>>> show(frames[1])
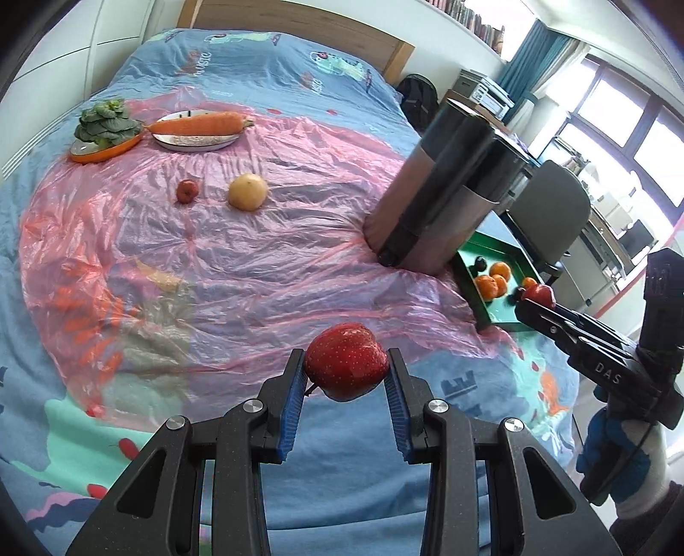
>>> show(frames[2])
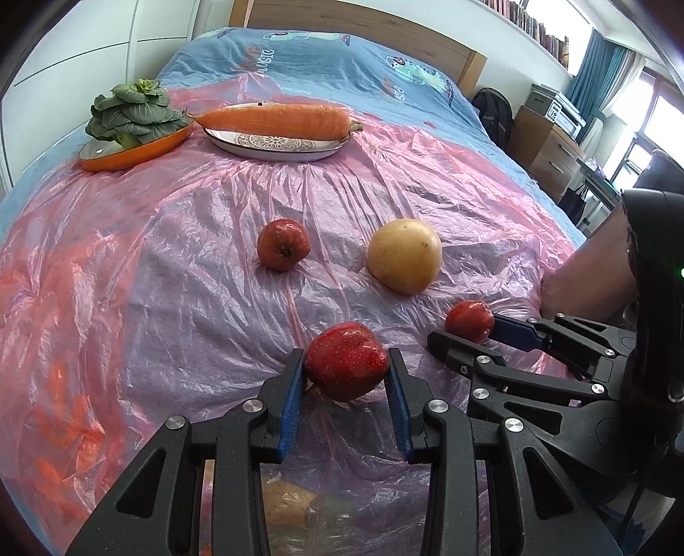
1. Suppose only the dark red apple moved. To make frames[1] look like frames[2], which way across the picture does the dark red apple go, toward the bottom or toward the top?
Toward the top
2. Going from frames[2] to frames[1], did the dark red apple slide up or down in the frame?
Down
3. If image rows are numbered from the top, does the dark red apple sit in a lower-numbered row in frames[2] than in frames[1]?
Yes
